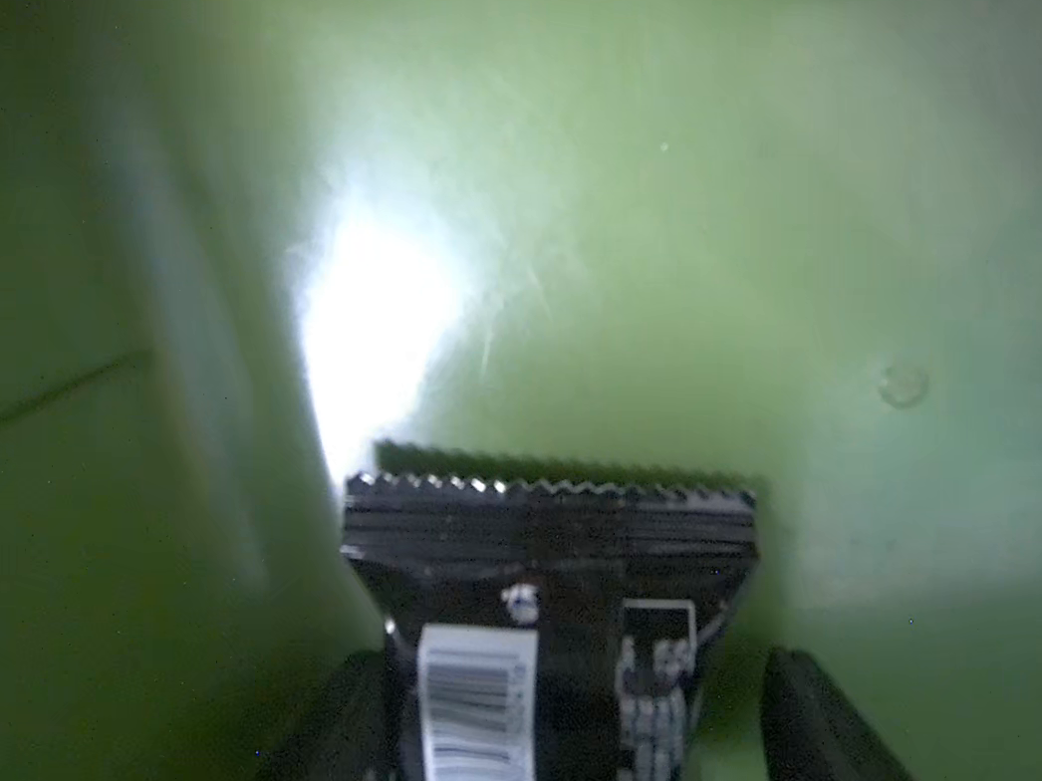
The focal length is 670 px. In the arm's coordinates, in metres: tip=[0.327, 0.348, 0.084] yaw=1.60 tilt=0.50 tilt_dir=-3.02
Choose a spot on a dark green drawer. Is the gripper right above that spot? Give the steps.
Dark green drawer: pixel (979, 229)
Where the gripper would land: (577, 686)
Offset right in the image ~ 0.050 m
Offset up in the image ~ 0.060 m
Image right, in the arm's axes = (cos(yaw), sin(yaw)) = (cos(1.60), sin(1.60)) = (-0.029, 1.000)
Image up, in the arm's axes = (-sin(yaw), cos(yaw)) = (-1.000, -0.029)
Move = offset right * image right + offset up * image up = 0.050 * (-0.029, 1.000) + 0.060 * (-1.000, -0.029) = (-0.061, 0.048) m
Target = tip + move = (0.327, 0.348) + (-0.061, 0.048) = (0.266, 0.396) m
Distance to move = sqrt((-0.061)**2 + 0.048**2) = 0.078 m
Lined up (within 0.02 m)? 0.078 >= 0.02, so no
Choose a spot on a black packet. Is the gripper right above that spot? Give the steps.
Black packet: pixel (543, 696)
Where the gripper would land: (577, 686)
Offset right in the image ~ -0.004 m
Offset up in the image ~ 0.005 m
Image right, in the arm's axes = (cos(yaw), sin(yaw)) = (cos(1.60), sin(1.60)) = (-0.029, 1.000)
Image up, in the arm's axes = (-sin(yaw), cos(yaw)) = (-1.000, -0.029)
Move = offset right * image right + offset up * image up = -0.004 * (-0.029, 1.000) + 0.005 * (-1.000, -0.029) = (-0.005, -0.004) m
Target = tip + move = (0.327, 0.348) + (-0.005, -0.004) = (0.322, 0.344) m
Distance to move = sqrt((-0.005)**2 + (-0.004)**2) = 0.006 m
Lined up (within 0.02 m)? 0.006 < 0.02, so yes
